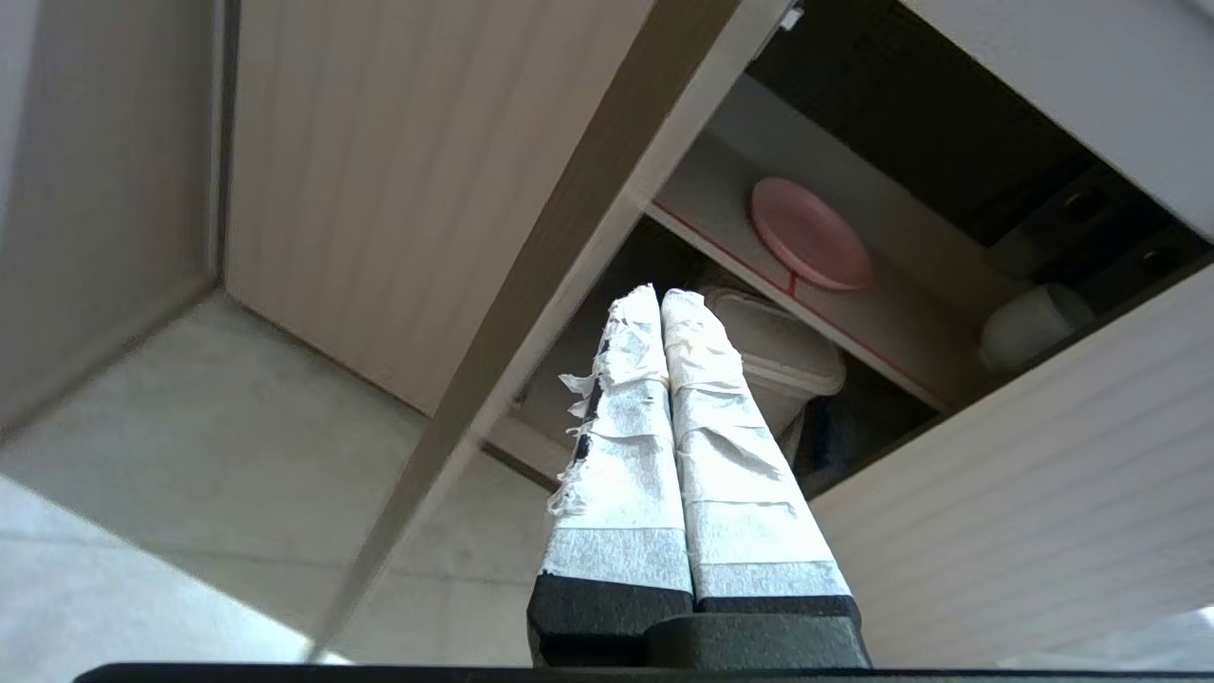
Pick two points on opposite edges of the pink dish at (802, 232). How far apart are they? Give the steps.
True span ~ 19.9 cm
Opposite edges: (752, 190), (867, 286)
Span in pixels = sqrt((867 - 752)**2 + (286 - 190)**2) = 150 px
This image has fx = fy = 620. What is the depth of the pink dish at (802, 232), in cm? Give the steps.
Distance from the camera = focal length * true span / span in pixels = 620 * 19.9 / 150 = 82.3 cm
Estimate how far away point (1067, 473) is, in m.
0.648
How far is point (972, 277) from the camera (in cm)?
95.2
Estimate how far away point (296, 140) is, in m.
0.658
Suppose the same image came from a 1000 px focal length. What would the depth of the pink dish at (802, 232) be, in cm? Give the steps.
Distance from the camera = focal length * true span / span in pixels = 1000 * 19.9 / 150 = 132.7 cm
